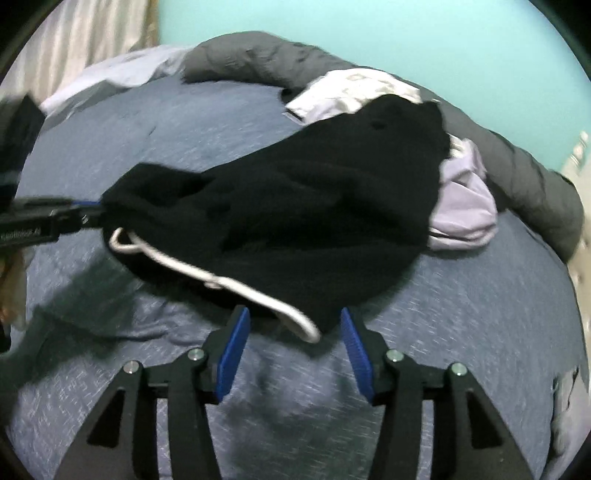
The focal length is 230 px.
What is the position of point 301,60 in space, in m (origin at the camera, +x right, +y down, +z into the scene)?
(0.023, -0.682, 0.588)

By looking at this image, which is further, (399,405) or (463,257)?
(463,257)

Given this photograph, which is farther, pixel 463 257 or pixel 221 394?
pixel 463 257

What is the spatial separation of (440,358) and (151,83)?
1294 mm

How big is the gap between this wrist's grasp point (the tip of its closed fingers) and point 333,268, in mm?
53

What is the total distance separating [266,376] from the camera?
0.17m

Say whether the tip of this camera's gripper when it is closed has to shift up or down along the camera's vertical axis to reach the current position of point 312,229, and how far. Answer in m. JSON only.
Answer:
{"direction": "up", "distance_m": 0.055}

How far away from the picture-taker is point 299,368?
0.18m

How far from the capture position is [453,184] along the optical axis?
0.31 meters

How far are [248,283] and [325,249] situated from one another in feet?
0.23

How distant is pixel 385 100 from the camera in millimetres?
321

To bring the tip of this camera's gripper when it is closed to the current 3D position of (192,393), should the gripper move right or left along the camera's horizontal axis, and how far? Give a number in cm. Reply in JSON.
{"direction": "left", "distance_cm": 3.2}

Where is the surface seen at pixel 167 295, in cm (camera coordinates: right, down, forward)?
(-12.6, 4.2, 19.7)

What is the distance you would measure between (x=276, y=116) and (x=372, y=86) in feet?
0.79

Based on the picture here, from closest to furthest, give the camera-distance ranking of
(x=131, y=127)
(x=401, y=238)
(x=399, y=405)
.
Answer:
(x=399, y=405), (x=401, y=238), (x=131, y=127)

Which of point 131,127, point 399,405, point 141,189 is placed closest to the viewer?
point 399,405

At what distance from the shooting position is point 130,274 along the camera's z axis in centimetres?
19.9

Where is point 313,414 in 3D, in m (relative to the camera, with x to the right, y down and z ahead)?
(0.016, 0.137, 0.156)

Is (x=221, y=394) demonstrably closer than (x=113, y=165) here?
Yes

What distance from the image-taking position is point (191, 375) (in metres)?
0.06

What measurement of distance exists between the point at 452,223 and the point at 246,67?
2.692 feet

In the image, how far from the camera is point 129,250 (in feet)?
0.45

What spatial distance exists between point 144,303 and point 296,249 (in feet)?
0.52

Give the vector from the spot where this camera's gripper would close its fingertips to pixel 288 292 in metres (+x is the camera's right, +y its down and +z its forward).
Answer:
(-0.005, -0.012, 0.013)

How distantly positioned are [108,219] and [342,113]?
0.42 metres

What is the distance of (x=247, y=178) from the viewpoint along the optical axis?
0.18 metres

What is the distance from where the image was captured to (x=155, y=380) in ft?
0.20
